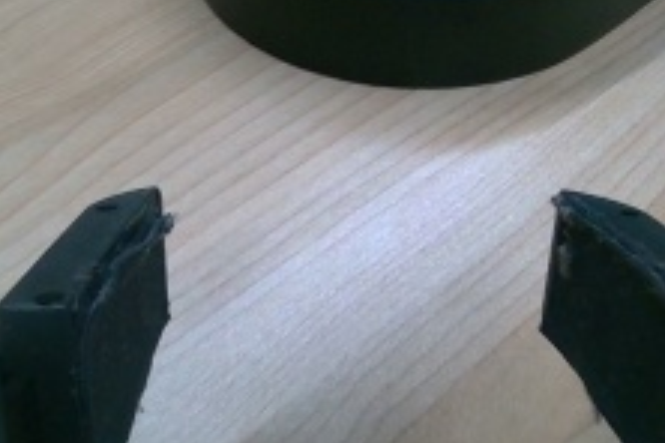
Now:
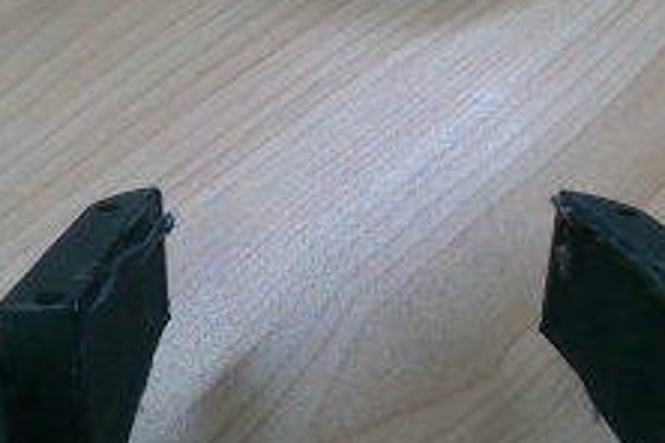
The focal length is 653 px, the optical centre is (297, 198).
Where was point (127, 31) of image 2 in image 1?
[163, 132]
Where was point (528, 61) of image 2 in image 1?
[548, 182]
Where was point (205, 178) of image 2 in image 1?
[238, 285]
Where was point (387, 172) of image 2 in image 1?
[415, 288]
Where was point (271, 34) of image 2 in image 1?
[302, 143]
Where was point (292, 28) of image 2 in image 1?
[322, 138]
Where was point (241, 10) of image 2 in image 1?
[273, 117]
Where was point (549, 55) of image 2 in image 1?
[568, 177]
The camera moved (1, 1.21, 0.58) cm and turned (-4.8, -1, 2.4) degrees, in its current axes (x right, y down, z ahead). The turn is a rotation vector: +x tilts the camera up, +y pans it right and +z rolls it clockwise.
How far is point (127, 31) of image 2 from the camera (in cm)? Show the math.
Same point in image 1: (163, 132)
Lens distortion: small
Corrected for the turn = (163, 132) rotated by (4.8, 1, -2.4) degrees = (170, 82)
Disparity in y = 82 - 31 = 51 px
Pixels from centre = 82 - 198 = -116 px
Depth = (focal length · move down - pixels from centre · move ahead) / disparity = (653 · 1.21 - (-116) · 0.58) / 51 = (790.13 - (-67.28)) / 51 = 857.41 / 51 = 16.8 cm
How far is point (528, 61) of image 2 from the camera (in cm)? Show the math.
Same point in image 1: (548, 182)
Lens distortion: small
Corrected for the turn = (548, 182) rotated by (4.8, 1, -2.4) degrees = (561, 116)
Disparity in y = 116 - 61 = 55 px
Pixels from centre = 116 - 198 = -82 px
Depth = (focal length · move down - pixels from centre · move ahead) / disparity = (653 · 1.21 - (-82) · 0.58) / 55 = (790.13 - (-47.56)) / 55 = 837.69 / 55 = 15.2 cm
